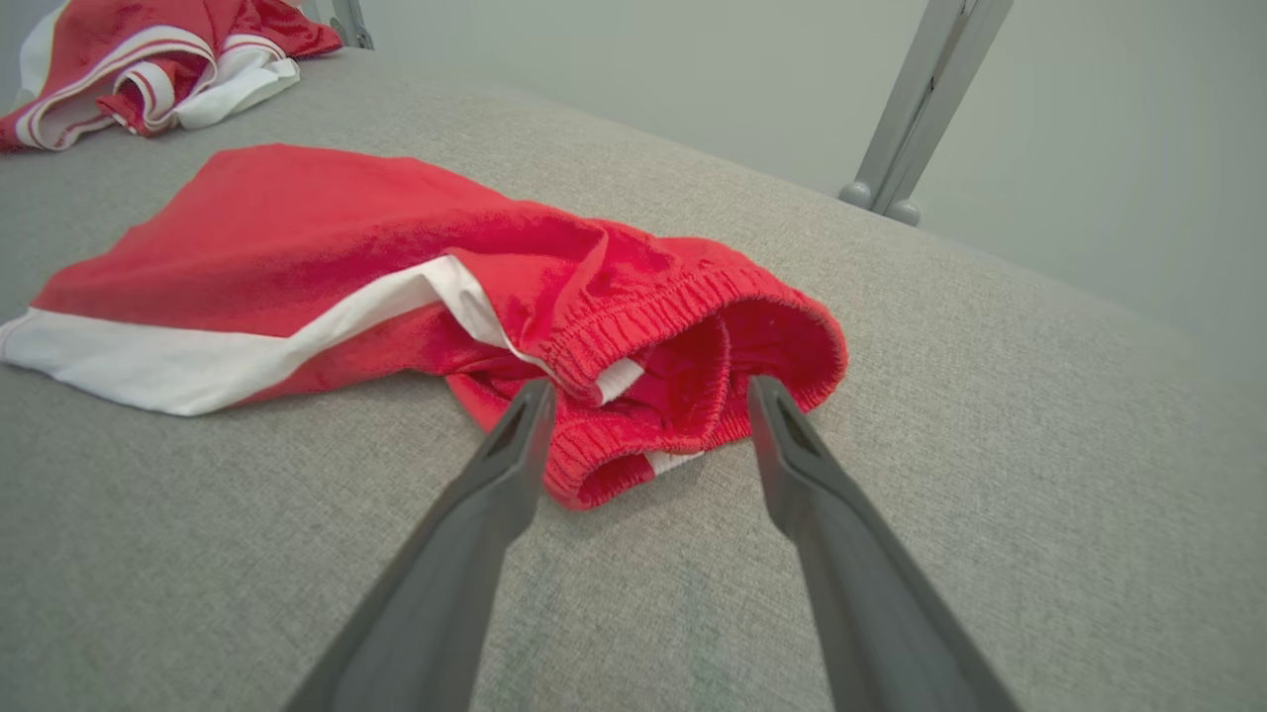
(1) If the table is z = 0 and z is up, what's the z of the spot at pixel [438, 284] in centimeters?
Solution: 5.0
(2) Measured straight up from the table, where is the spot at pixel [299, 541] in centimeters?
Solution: 0.0
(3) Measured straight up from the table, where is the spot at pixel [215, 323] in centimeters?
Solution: 2.0
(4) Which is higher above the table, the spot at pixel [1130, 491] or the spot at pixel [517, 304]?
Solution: spot at pixel [517, 304]
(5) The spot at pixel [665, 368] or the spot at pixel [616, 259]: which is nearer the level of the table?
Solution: spot at pixel [665, 368]
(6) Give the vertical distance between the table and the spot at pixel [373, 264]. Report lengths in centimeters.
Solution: 4.4
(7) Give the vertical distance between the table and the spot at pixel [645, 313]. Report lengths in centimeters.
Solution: 6.4
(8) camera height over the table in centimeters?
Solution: 16.3
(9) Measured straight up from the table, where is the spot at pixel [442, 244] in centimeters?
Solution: 5.0
